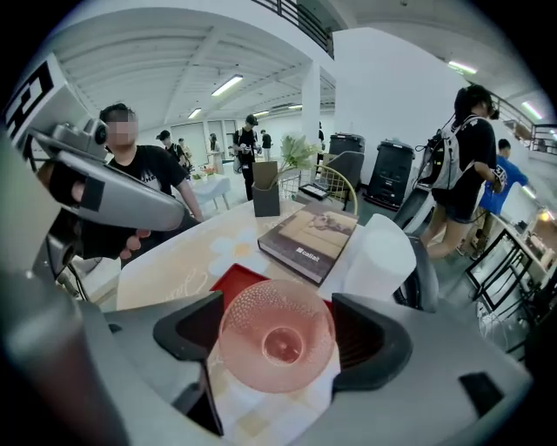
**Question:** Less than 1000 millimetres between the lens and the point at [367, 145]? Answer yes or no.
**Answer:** No

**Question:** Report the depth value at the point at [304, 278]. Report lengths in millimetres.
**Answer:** 232 millimetres

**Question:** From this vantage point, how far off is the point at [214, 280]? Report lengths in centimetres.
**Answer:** 23.2 centimetres

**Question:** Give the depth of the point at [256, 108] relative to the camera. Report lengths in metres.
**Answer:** 3.777 metres

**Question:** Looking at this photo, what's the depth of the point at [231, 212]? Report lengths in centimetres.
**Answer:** 45.3 centimetres

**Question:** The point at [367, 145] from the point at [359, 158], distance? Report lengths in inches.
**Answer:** 63.4 inches

